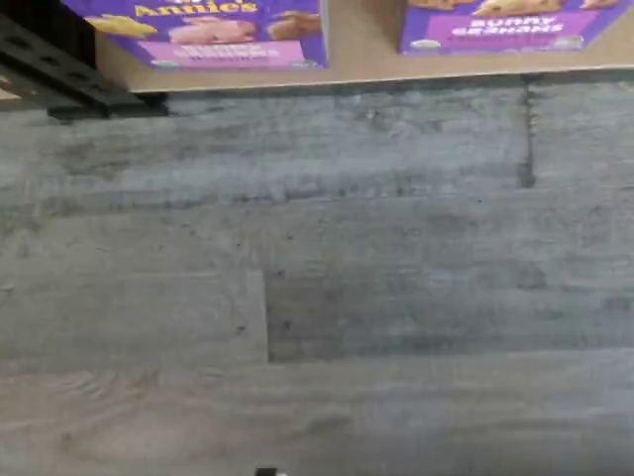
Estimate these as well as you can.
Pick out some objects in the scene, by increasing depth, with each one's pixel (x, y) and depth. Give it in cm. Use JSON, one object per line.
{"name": "purple cracker box", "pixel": [162, 34], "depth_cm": 36.8}
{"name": "purple cracker box", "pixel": [433, 27], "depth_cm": 39.7}

